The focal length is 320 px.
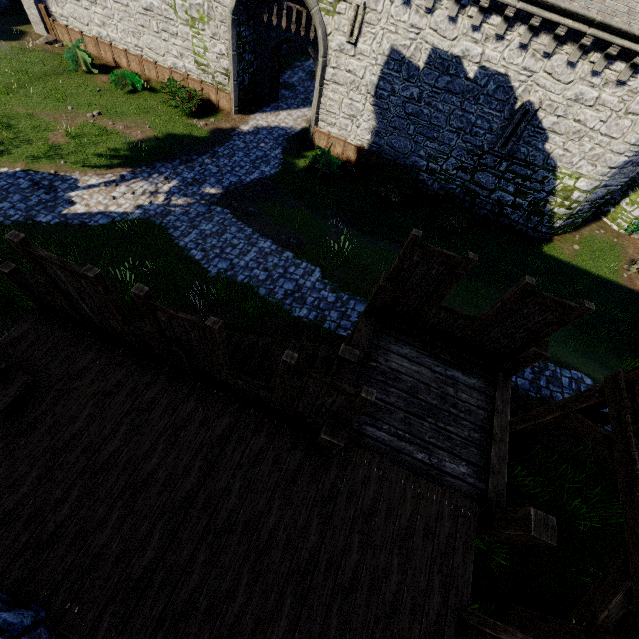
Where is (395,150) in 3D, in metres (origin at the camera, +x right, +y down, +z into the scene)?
(4.19, -9.29, 17.55)

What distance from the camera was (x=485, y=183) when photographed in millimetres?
17109

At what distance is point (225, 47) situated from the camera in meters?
16.8

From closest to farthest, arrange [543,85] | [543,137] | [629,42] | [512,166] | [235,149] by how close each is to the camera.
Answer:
[629,42], [543,85], [543,137], [512,166], [235,149]

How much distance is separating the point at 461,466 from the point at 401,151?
55.3ft

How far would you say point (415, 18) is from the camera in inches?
523

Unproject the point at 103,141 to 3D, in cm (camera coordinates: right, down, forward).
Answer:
(-1074, -885, 1587)

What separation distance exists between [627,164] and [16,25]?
115 ft

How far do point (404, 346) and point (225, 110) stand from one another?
1979cm

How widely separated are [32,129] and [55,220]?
259 inches

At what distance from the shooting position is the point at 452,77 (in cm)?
1429

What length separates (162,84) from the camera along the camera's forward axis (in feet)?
63.5

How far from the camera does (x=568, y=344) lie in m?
13.1

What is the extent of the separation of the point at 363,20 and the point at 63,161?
48.6ft

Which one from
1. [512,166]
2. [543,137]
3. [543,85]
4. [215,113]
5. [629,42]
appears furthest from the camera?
[215,113]

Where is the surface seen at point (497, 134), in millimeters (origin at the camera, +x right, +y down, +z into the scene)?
(8515, -8849, 15266)

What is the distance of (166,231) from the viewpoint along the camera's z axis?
13.5m

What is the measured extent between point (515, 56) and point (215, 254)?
1464 centimetres

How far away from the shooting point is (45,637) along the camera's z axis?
11.5 feet

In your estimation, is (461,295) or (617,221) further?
(617,221)

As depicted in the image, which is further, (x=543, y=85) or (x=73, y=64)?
(x=73, y=64)

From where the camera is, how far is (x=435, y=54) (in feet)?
45.6

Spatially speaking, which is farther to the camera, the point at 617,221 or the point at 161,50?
the point at 617,221
